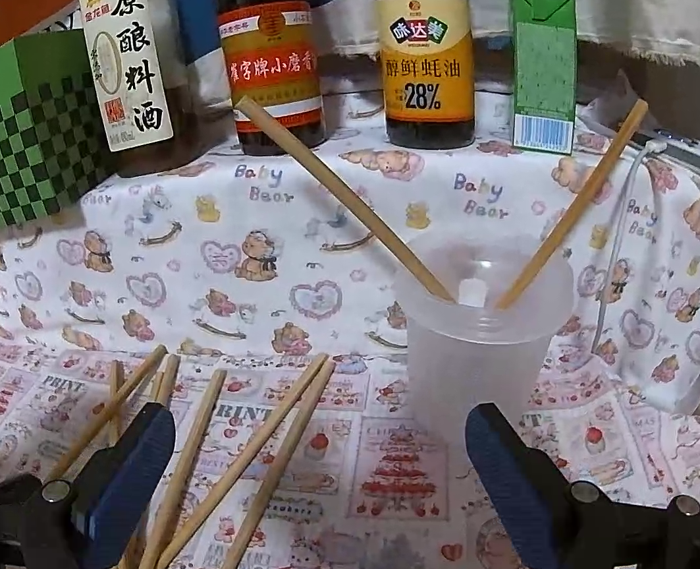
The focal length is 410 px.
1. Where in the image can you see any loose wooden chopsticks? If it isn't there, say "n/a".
[235, 476]
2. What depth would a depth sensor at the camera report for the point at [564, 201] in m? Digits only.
0.227
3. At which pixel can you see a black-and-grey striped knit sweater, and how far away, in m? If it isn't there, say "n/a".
n/a
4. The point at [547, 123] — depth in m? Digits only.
0.218
